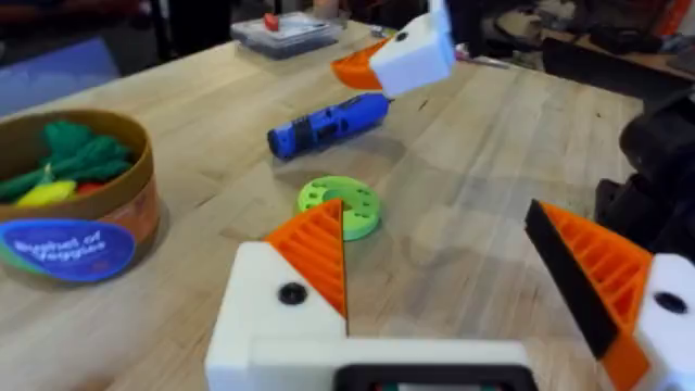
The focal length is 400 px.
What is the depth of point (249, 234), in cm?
39.3
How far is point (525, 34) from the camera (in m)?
1.37
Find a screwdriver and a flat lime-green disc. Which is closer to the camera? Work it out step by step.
Screwdriver: at (328, 123), depth ~ 51.3 cm
Flat lime-green disc: at (362, 217), depth ~ 40.1 cm
Depths: 40.1 < 51.3
Answer: flat lime-green disc
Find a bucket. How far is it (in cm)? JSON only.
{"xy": [74, 212], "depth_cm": 26.8}
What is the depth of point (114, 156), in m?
0.32
